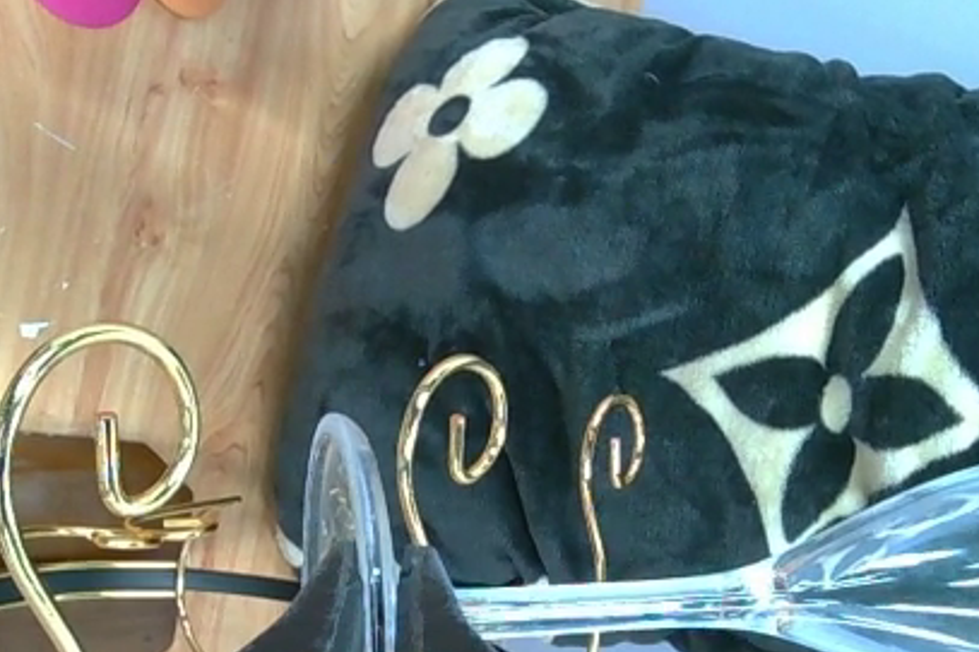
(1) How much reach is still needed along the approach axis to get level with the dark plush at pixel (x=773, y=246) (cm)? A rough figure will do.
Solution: Approximately 25 cm
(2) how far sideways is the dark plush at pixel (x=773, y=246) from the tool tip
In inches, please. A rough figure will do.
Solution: Right: 6 in
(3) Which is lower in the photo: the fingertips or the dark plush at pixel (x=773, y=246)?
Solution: The fingertips
